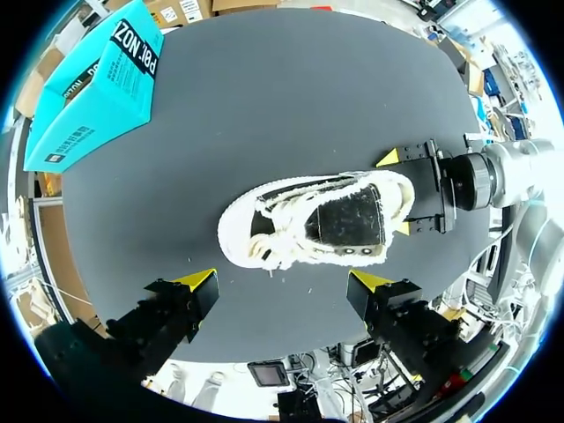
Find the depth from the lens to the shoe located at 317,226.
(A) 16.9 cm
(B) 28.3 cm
A
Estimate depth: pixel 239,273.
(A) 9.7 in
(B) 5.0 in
A
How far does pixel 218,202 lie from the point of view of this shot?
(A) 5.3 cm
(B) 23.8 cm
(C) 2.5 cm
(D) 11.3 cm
B
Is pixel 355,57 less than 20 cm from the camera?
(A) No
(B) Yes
A
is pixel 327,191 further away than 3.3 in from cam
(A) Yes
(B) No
A
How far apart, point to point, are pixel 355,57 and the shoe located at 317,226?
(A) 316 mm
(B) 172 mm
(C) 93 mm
A
